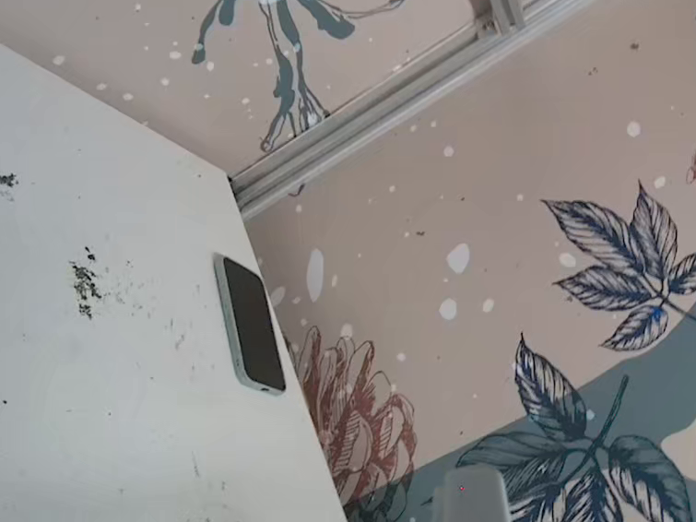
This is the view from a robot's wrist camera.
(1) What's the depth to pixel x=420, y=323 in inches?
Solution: 30.6 inches.
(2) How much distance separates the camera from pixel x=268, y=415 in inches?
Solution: 26.7 inches.
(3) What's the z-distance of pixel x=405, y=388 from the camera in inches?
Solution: 30.3 inches.
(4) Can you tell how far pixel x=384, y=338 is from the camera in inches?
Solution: 31.4 inches.
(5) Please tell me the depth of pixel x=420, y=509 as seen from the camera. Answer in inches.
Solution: 28.8 inches.
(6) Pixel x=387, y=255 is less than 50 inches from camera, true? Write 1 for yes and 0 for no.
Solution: 1
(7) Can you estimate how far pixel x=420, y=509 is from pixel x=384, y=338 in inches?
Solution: 8.0 inches.
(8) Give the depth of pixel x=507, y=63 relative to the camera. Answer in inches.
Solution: 31.5 inches.
